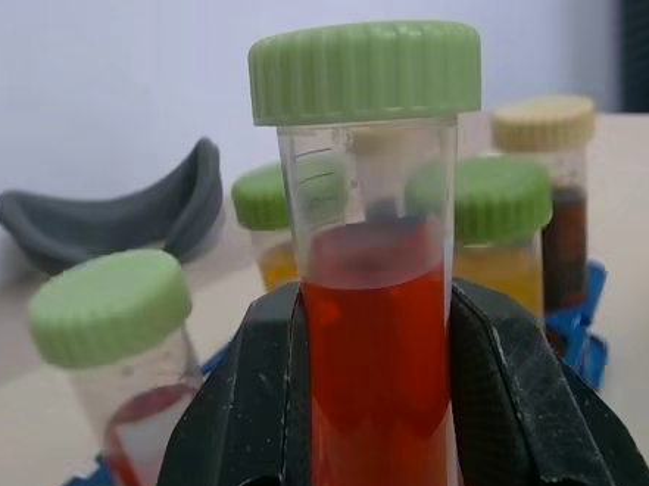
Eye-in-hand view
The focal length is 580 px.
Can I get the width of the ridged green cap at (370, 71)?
11mm.
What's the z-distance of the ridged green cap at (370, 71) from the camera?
71mm.
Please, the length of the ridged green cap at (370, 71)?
32mm.
